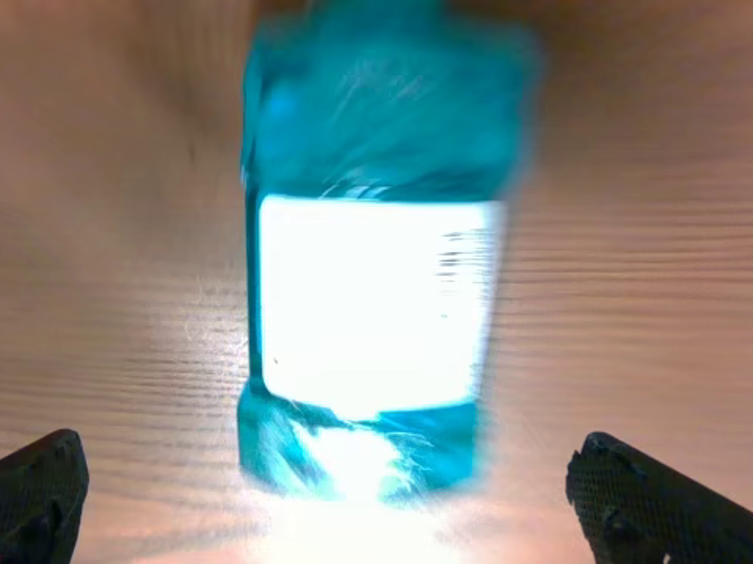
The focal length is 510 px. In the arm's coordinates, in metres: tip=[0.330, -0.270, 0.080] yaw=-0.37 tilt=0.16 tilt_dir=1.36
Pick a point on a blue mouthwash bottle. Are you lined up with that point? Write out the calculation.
Blue mouthwash bottle: pixel (389, 85)
Going straight down, the gripper lands at: (326, 346)
Gap right in the image ≈ 0.015 m
Gap up in the image ≈ 0.070 m
Image right, in the arm's axes = (cos(yaw), sin(yaw)) = (cos(-0.37), sin(-0.37)) = (0.932, -0.362)
Image up, in the arm's axes = (-sin(yaw), cos(yaw)) = (0.362, 0.932)
Move = gap right × image right + gap up × image up = 0.015 × (0.932, -0.362) + 0.070 × (0.362, 0.932) = (0.039, 0.060) m
Target = tip + move = (0.330, -0.270) + (0.039, 0.060) = (0.369, -0.210) m
Length of the move = √(0.039² + 0.060²) = 0.072 m
Lined up (within 0.02 m)? 0.072 ≥ 0.02, so no
